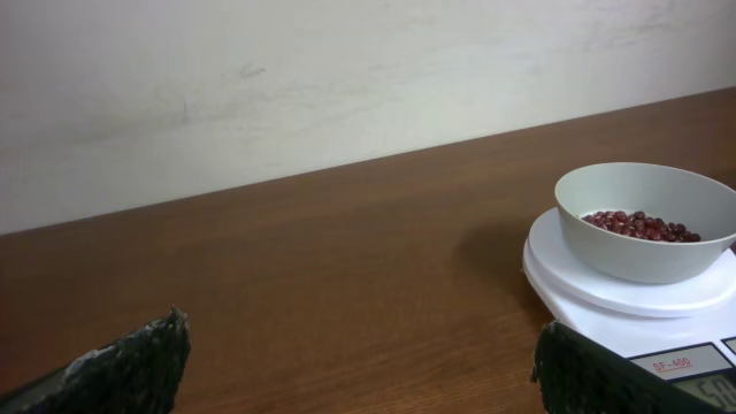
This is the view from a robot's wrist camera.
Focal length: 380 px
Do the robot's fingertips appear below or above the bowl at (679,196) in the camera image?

below

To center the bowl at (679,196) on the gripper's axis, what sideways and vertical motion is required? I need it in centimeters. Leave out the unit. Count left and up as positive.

[-25.4, -5.2]

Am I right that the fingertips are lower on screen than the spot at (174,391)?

no

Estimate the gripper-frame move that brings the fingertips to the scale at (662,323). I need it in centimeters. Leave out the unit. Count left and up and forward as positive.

[-20.3, -11.1, 12.3]

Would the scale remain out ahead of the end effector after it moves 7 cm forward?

yes

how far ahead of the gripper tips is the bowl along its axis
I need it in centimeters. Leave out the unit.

20.5

